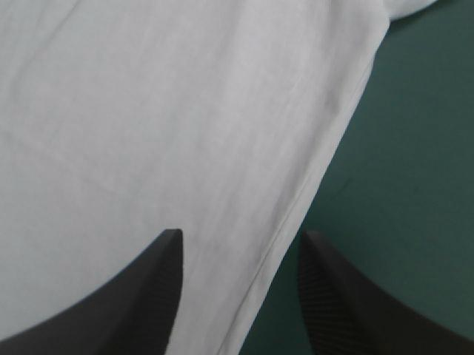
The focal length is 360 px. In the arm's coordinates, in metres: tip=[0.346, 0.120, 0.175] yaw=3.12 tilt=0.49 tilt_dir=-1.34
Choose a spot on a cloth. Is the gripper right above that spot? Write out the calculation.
Cloth: pixel (193, 116)
Spot straight below the gripper: (257, 233)
Error right in the image ≈ -0.040 m
Error up in the image ≈ 0.069 m
Image right, in the arm's axes = (cos(yaw), sin(yaw)) = (cos(3.12), sin(3.12)) = (-1.000, 0.022)
Image up, in the arm's axes = (-sin(yaw), cos(yaw)) = (-0.022, -1.000)
Move = error right × image right + error up × image up = -0.040 × (-1.000, 0.022) + 0.069 × (-0.022, -1.000) = (0.038, -0.070) m
Goal = tip + move = (0.346, 0.120) + (0.038, -0.070) = (0.384, 0.050) m
Length of the move = √(0.038² + (-0.070)²) = 0.080 m
Lined up (within 0.02 m)? 0.080 ≥ 0.02, so no
